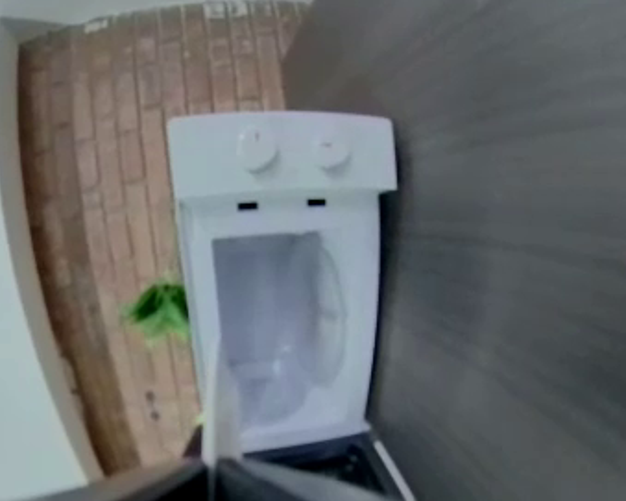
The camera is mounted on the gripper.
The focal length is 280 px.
Give the depth of the open microwave at (x=281, y=305) relative to the camera. (in inches) Roughly is fine. Just the number. 24
Would you say the spot at pixel (x=440, y=132) sits under 6 inches away from the camera? (Y/N) N
Find out if the spot at pixel (x=108, y=470) is farther than 9.5 inches from the camera
(Y/N) Y
What's the depth of the spot at pixel (x=170, y=124) in this frame, in inches? Roughly is fine. Just the number. 10
Does the spot at pixel (x=274, y=108) or the spot at pixel (x=270, y=243) sit farther from the camera? spot at pixel (x=274, y=108)
Does the camera see the spot at pixel (x=54, y=439) at a greater distance than the spot at pixel (x=436, y=150)? (Y/N) Y
